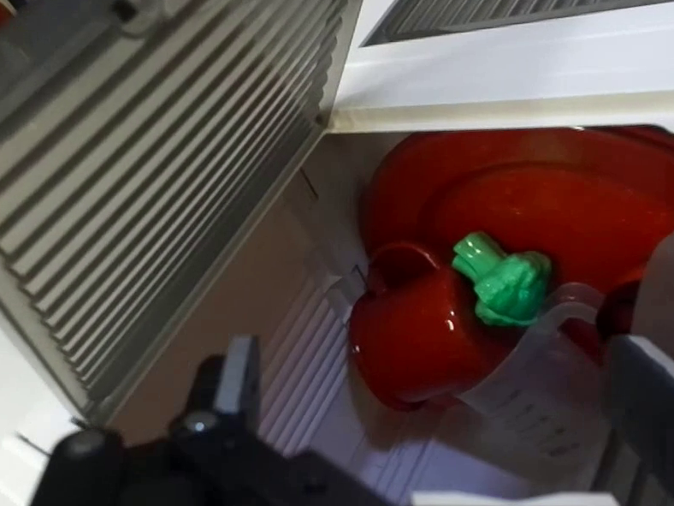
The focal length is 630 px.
1. Quick check: width of the red mug at (426, 350)?
about 97 mm
2. What depth does the camera see the red mug at (426, 350) at?
about 399 mm
